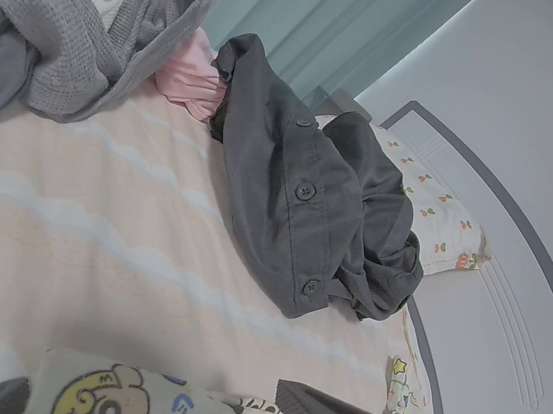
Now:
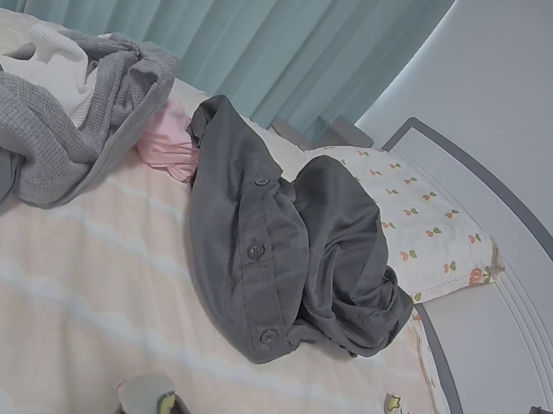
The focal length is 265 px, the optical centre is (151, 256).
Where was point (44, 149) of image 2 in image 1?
[73, 39]
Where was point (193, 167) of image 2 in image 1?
[216, 106]
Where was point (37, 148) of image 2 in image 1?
[66, 35]
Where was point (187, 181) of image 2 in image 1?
[206, 120]
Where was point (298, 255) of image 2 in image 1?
[352, 201]
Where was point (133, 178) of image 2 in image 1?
[152, 107]
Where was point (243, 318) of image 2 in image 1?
[287, 266]
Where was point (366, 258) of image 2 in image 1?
[393, 219]
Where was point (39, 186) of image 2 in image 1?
[57, 89]
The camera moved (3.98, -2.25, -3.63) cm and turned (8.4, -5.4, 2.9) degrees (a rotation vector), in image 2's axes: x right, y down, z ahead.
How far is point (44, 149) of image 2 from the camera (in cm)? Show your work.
Same point in image 1: (73, 39)
Lens distortion: too large to triangulate
Estimated depth ≈ 17.9 cm
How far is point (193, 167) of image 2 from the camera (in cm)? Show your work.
Same point in image 1: (216, 106)
Lens distortion: too large to triangulate
Estimated depth ≈ 33.3 cm
